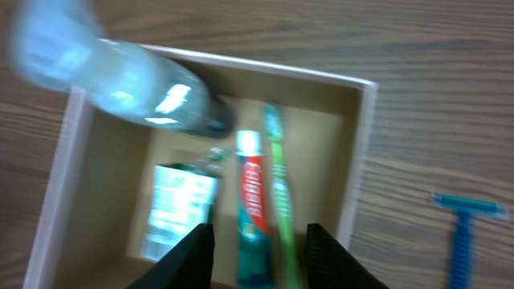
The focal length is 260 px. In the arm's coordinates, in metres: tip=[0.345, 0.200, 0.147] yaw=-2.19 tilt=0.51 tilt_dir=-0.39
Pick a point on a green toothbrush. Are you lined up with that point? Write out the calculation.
Green toothbrush: pixel (283, 205)
Where the gripper would land: (275, 192)
Gap right in the image ≈ 0.008 m
Gap up in the image ≈ -0.013 m
Image right, in the arm's axes = (cos(yaw), sin(yaw)) = (cos(-2.19), sin(-2.19)) = (-0.580, -0.814)
Image up, in the arm's axes = (-sin(yaw), cos(yaw)) = (0.814, -0.580)
Move = gap right · image right + gap up · image up = 0.008 · (-0.580, -0.814) + (-0.013) · (0.814, -0.580) = (-0.015, 0.001) m
New position = tip + move = (0.345, 0.200) + (-0.015, 0.001) = (0.330, 0.201) m
Length of the move = √((-0.015)² + 0.001²) = 0.015 m
Lined up (within 0.02 m)? 0.015 < 0.02, so yes
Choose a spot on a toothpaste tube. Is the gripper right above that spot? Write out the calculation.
Toothpaste tube: pixel (255, 274)
Where the gripper would land: (275, 192)
Gap right in the image ≈ -0.017 m
Gap up in the image ≈ -0.073 m
Image right, in the arm's axes = (cos(yaw), sin(yaw)) = (cos(-2.19), sin(-2.19)) = (-0.580, -0.814)
Image up, in the arm's axes = (-sin(yaw), cos(yaw)) = (0.814, -0.580)
Move = gap right · image right + gap up · image up = -0.017 · (-0.580, -0.814) + (-0.073) · (0.814, -0.580) = (-0.050, 0.056) m
New position = tip + move = (0.345, 0.200) + (-0.050, 0.056) = (0.295, 0.256) m
Length of the move = √((-0.050)² + 0.056²) = 0.075 m
Lined up (within 0.02 m)? 0.075 ≥ 0.02, so no
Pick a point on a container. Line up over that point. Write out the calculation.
Container: pixel (91, 227)
Where the gripper would land: (275, 192)
Gap right in the image ≈ -0.143 m
Gap up in the image ≈ -0.026 m
Image right, in the arm's axes = (cos(yaw), sin(yaw)) = (cos(-2.19), sin(-2.19)) = (-0.580, -0.814)
Image up, in the arm's axes = (-sin(yaw), cos(yaw)) = (0.814, -0.580)
Move = gap right · image right + gap up · image up = -0.143 · (-0.580, -0.814) + (-0.026) · (0.814, -0.580) = (0.062, 0.131) m
New position = tip + move = (0.345, 0.200) + (0.062, 0.131) = (0.407, 0.331) m
Length of the move = √(0.062² + 0.131²) = 0.145 m
Lined up before moving (within 0.02 m)? 0.145 ≥ 0.02, so no
